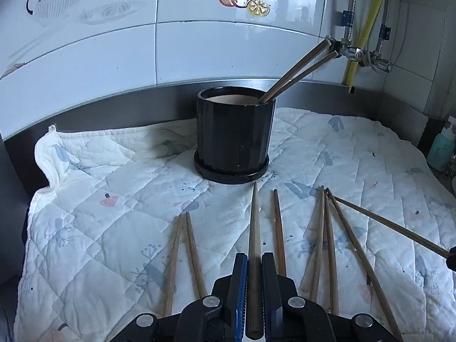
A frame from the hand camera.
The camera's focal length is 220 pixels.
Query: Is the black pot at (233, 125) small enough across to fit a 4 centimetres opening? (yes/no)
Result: no
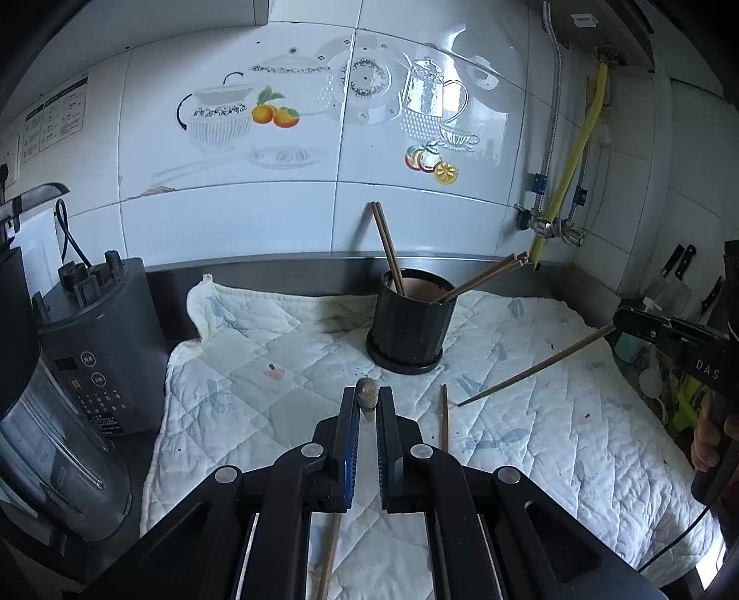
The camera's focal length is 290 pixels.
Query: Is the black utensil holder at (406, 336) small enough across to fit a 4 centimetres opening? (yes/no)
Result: no
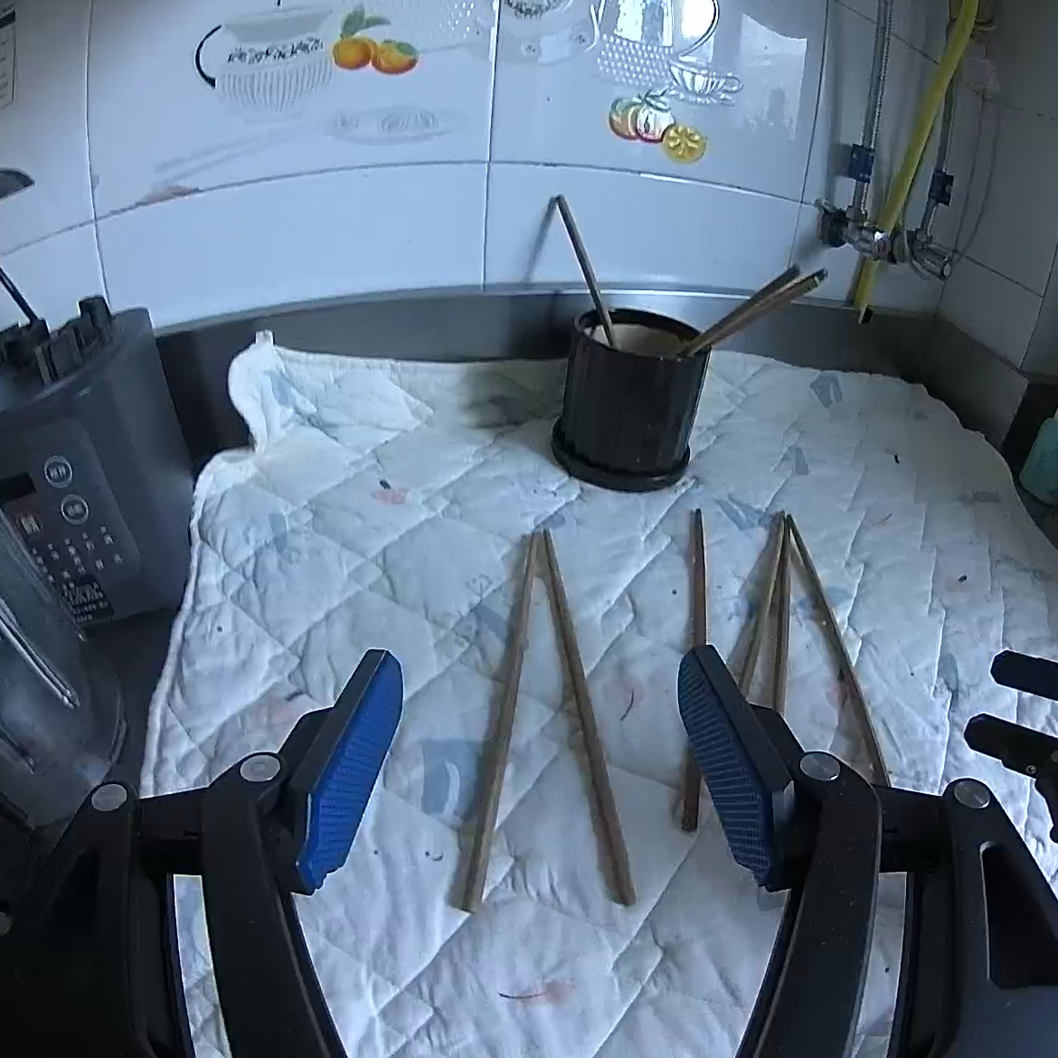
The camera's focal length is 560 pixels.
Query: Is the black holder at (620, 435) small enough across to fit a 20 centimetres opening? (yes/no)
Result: yes
